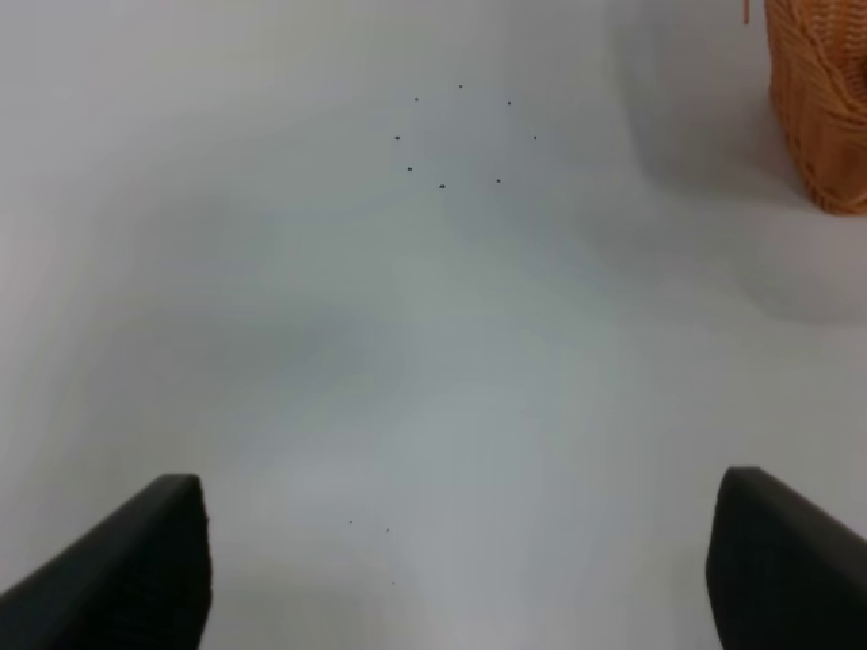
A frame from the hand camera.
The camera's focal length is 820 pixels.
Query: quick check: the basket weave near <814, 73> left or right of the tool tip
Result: right
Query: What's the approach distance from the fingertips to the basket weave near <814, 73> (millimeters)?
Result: 331
